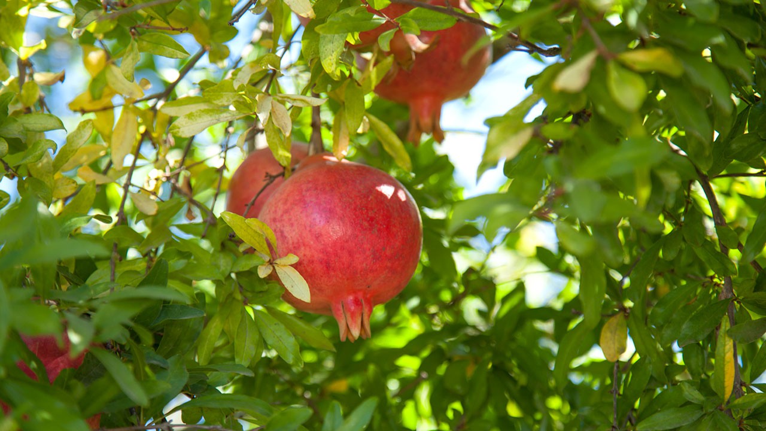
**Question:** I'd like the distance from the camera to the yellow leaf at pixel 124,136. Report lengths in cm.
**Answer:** The yellow leaf at pixel 124,136 sits about 68.1cm away.

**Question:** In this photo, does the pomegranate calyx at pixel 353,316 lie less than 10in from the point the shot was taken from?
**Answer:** no

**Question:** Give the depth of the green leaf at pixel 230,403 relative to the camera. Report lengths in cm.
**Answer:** About 53.6cm.

